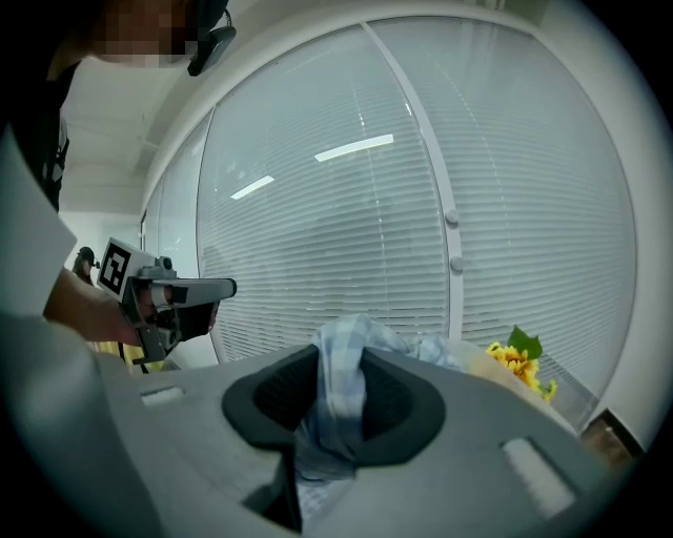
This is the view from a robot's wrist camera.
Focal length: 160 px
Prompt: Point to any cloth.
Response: 340,392

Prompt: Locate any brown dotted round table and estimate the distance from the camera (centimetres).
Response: Not in view.

